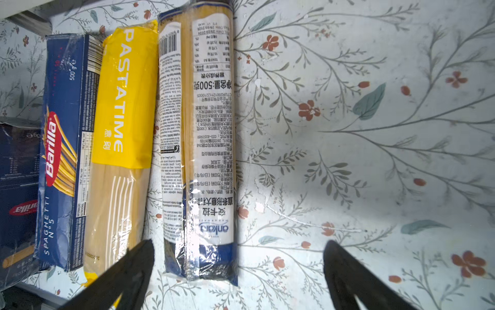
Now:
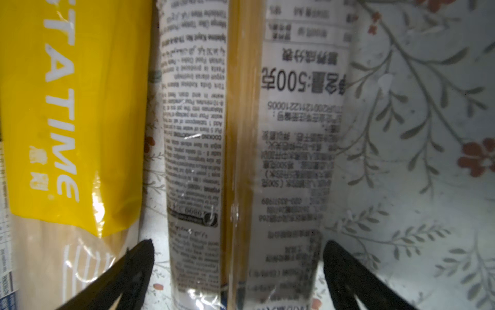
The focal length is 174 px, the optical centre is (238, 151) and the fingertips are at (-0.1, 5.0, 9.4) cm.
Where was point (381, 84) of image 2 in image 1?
[256, 83]
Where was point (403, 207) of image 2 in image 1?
[279, 143]
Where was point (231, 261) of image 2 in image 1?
[186, 170]
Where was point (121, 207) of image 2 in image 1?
[140, 156]
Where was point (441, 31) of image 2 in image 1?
[276, 57]
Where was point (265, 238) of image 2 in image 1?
[200, 155]
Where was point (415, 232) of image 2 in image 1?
[288, 156]
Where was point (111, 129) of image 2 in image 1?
[138, 116]
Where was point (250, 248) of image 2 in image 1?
[194, 160]
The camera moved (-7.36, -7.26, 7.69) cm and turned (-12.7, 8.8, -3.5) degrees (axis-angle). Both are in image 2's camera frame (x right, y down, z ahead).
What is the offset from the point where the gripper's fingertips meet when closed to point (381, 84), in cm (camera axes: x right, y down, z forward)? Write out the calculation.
Same point in image 1: (256, 83)
Lens distortion: small
Corrected for the turn = (256, 83) rotated by (12.7, -8.8, 3.5) degrees = (236, 35)
Shift in x = 236 - 381 = -145 px
Pixels from centre = 236 - 238 = -2 px
Depth = (focal length * move right - pixels from centre * move ahead) / shift = (174 * (-7.36) - (-2) * 7.69) / (-145) = (-1280.64 - (-15.38)) / (-145) = -1265.26 / (-145) = 8.7 cm
Right of the camera ~ 7.2 cm
Down from the camera ~ -3.1 cm
Offset = (right, down, depth) - fingertips = (7.2, -3.1, 8.7) - (-0.1, 5.0, 9.4) = (7.3, -8.1, -0.7) cm
Between the fingers? no
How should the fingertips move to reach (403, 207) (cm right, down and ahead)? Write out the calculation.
Same point in image 1: (279, 143)
Lens distortion: small
Corrected for the turn = (279, 143) rotated by (12.7, -8.8, 3.5) degrees = (254, 106)
Shift in x = 254 - 403 = -149 px
Pixels from centre = 254 - 238 = 16 px
Depth = (focal length * move right - pixels from centre * move ahead) / shift = (174 * (-7.36) - 16 * 7.69) / (-149) = (-1280.64 - 123.04) / (-149) = -1403.68 / (-149) = 9.4 cm
Right of the camera ~ 9.0 cm
Down from the camera ~ 2.9 cm
Offset = (right, down, depth) - fingertips = (9.0, 2.9, 9.4) - (-0.1, 5.0, 9.4) = (9.1, -2.1, 0.0) cm
Between the fingers? no
